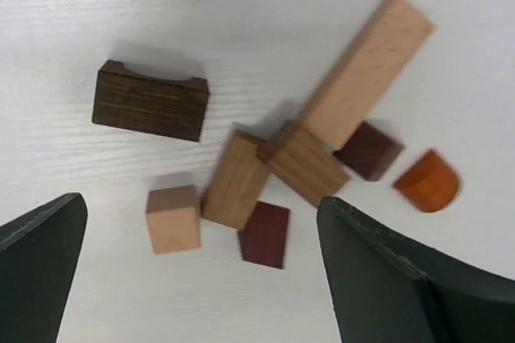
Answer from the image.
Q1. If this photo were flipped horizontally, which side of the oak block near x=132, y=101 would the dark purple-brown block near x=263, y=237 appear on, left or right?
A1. left

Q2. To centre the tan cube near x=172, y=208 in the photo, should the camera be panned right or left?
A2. left

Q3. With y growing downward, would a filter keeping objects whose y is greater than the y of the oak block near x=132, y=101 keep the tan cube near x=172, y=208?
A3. yes

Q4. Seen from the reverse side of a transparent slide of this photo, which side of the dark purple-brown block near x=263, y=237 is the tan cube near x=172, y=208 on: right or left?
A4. right

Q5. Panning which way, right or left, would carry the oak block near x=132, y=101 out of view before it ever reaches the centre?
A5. right

